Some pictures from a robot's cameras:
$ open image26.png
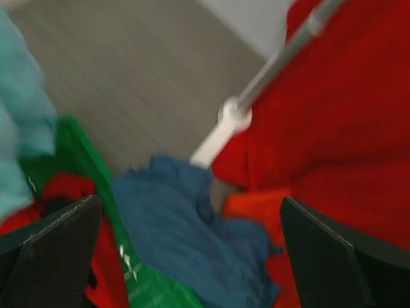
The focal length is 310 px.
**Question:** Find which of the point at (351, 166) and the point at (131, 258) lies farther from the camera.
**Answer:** The point at (131, 258).

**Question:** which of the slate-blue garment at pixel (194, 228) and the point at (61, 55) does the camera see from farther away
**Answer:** The point at (61, 55).

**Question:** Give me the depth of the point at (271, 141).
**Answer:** Roughly 536 millimeters.

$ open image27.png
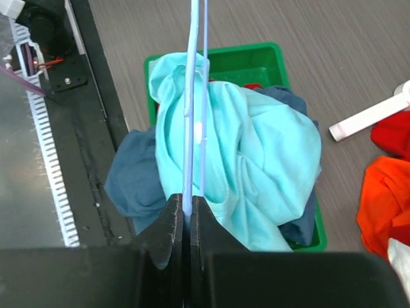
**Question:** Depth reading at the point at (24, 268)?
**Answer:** Roughly 33 millimeters.

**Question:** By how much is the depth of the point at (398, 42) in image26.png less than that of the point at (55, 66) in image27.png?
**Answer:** 297 millimeters.

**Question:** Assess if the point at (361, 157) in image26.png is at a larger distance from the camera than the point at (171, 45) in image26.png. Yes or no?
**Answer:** No.

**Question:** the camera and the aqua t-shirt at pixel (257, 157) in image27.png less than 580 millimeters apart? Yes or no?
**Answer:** Yes.

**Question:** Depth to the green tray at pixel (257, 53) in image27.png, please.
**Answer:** Roughly 580 millimeters.

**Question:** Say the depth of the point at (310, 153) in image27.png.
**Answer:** Roughly 380 millimeters.

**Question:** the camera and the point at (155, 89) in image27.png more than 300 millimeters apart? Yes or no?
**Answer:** Yes.

